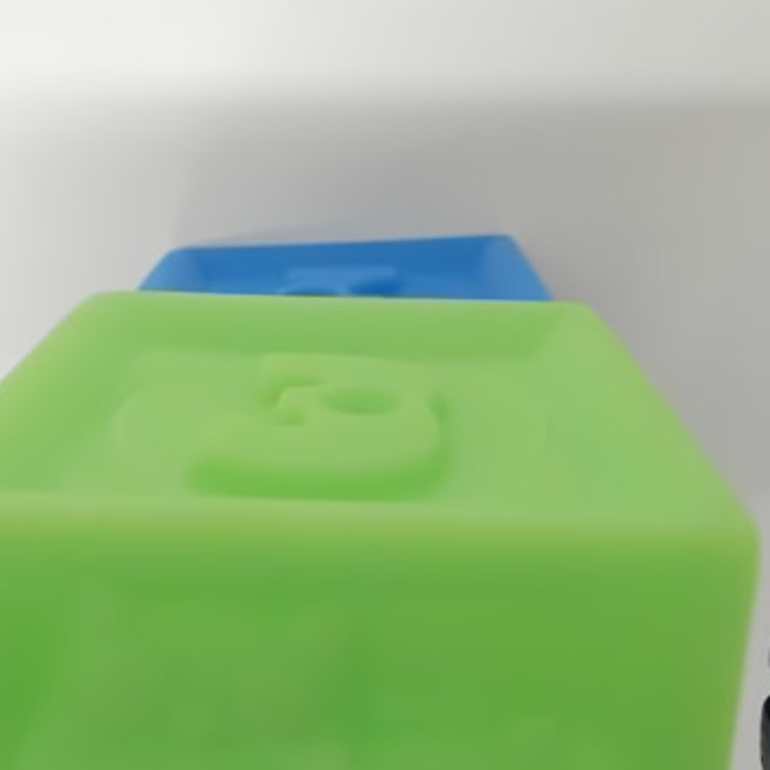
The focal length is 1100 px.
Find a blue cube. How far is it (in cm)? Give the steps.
Pixel: (432, 267)
Edges: (155, 268), (532, 268)
Size in the image = 532 - 155 = 377 px
Physical size ~ 5.5 cm
Distance = focal length * physical size / size in the image = 1100 * 5.5 / 377 = 16.0 cm
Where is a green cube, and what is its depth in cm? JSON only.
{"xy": [274, 582], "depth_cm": 7.3}
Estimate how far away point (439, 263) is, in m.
0.160
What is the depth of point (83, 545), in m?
0.071
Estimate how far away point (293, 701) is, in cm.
7.5
